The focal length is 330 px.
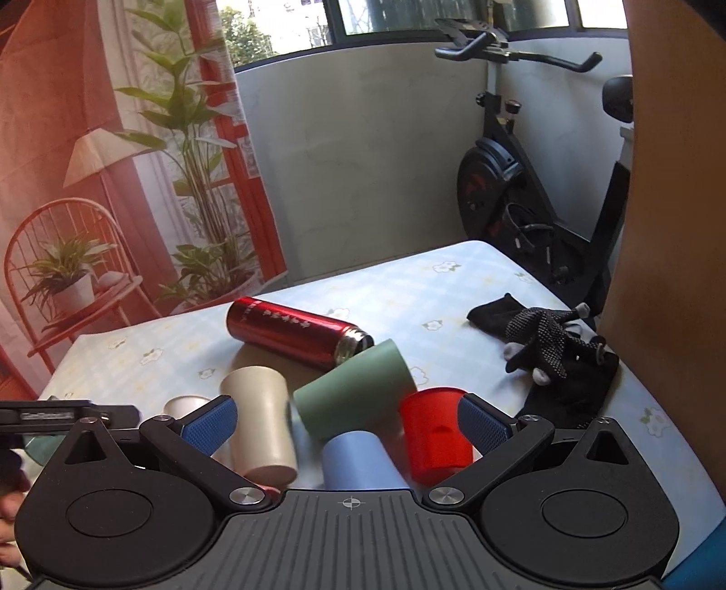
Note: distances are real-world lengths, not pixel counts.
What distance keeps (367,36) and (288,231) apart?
0.99 metres

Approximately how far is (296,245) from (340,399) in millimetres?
1340

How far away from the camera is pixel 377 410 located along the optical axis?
0.970 feet

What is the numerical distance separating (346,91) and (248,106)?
0.41 meters

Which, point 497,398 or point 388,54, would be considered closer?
point 497,398

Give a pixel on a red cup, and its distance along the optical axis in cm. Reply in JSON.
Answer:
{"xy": [436, 434], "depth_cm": 24.8}

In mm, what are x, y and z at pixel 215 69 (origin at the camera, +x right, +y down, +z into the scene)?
(-430, -789, 811)

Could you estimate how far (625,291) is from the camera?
1.004 feet

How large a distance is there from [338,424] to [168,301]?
3.091 ft

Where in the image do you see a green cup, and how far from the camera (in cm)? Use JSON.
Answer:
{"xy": [354, 397], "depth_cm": 29.6}

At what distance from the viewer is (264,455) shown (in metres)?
0.27

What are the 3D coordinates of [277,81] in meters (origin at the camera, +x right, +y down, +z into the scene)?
(-0.298, -0.959, 1.120)

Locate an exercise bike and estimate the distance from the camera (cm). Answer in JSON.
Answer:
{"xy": [522, 191], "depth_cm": 93.9}

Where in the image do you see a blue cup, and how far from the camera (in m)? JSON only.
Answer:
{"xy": [361, 461], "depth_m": 0.245}

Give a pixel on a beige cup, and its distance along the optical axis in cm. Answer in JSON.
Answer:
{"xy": [261, 429], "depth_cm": 29.1}

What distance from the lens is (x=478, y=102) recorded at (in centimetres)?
96.3

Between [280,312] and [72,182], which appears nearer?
[280,312]

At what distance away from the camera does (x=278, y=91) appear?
3.772 ft

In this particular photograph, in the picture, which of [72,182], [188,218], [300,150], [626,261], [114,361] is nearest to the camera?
[626,261]

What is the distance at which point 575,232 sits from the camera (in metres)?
0.76

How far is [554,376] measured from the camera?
11.19 inches

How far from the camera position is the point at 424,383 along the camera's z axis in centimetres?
35.9
